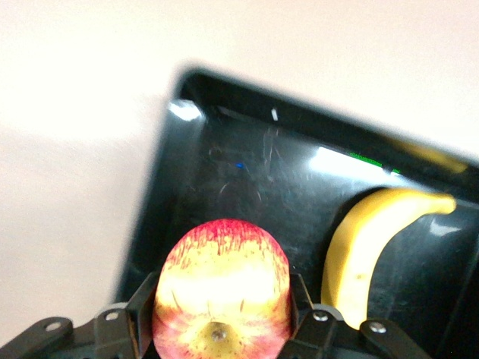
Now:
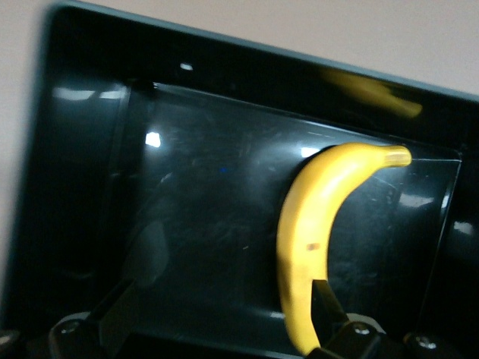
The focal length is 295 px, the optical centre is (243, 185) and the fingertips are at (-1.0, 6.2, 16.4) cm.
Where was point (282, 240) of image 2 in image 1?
[330, 267]
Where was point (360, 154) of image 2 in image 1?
[411, 201]
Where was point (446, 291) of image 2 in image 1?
[469, 324]
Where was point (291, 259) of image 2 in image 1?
[340, 285]
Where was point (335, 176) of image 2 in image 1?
[387, 218]
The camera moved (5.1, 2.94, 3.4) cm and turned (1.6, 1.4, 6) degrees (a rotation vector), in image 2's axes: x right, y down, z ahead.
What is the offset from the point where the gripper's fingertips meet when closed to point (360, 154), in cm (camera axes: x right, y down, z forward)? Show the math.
In image 1: (411, 201)
Lens distortion: small
Corrected for the turn = (411, 201) rotated by (-1.6, -1.4, -6) degrees = (403, 192)
Shift in x = 403 - 360 = 43 px
Pixels from centre = 403 - 243 = 160 px
Depth = (focal length * move right - pixels from centre * move ahead) / shift = (295 * 5.1 - 160 * 3.4) / 43 = (1504.5 - 544) / 43 = 960.5 / 43 = 22.3 cm
Right of the camera = (x - centre x) * depth / focal length = (360 - 243) * 22.3 / 295 = 8.8 cm
Down from the camera = (y - centre y) * depth / focal length = (154 - 185) * 22.3 / 295 = -2.3 cm
From the fingertips = (right, down, depth) - fingertips = (8.8, -2.3, 22.3) - (-1.0, 6.2, 16.4) = (9.8, -8.5, 5.9) cm
Between the fingers? no
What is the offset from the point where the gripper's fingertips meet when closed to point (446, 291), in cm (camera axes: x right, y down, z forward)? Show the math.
In image 1: (469, 324)
Lens distortion: small
Corrected for the turn = (469, 324) rotated by (-1.6, -1.4, -6) degrees = (474, 307)
Shift in x = 474 - 446 = 28 px
Pixels from centre = 474 - 243 = 231 px
Depth = (focal length * move right - pixels from centre * move ahead) / shift = (295 * 5.1 - 231 * 3.4) / 28 = (1504.5 - 785.4) / 28 = 719.1 / 28 = 25.7 cm
Right of the camera: about 17.9 cm
Down from the camera: about 9.3 cm
From the fingertips = (right, down, depth) - fingertips = (17.9, 9.3, 25.7) - (-1.0, 6.2, 16.4) = (18.9, 3.1, 9.3) cm
Between the fingers? no
